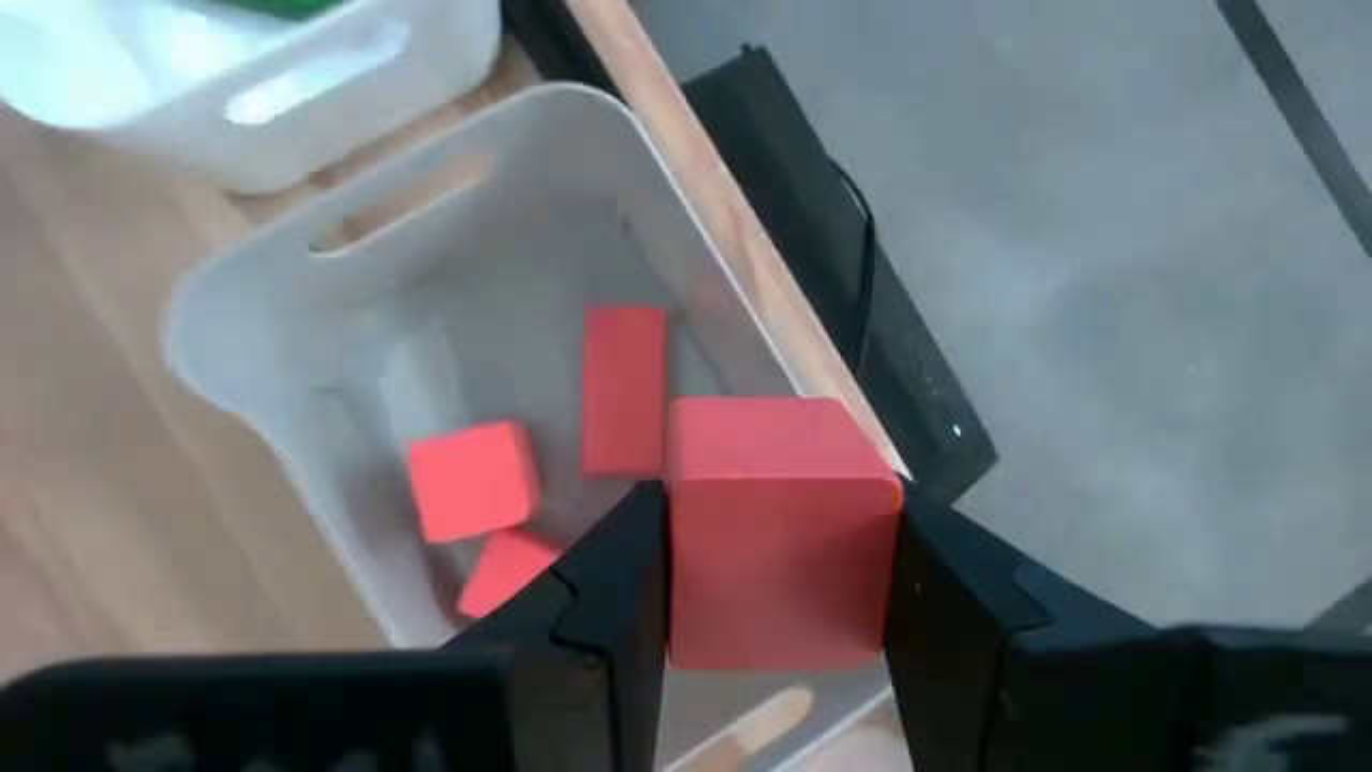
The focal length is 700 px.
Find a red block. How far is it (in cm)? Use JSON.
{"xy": [783, 485], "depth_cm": 8.6}
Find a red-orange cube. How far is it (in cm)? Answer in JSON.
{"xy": [474, 474], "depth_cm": 20.0}
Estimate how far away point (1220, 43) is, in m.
1.251
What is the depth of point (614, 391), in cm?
25.2
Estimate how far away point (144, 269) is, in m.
0.253
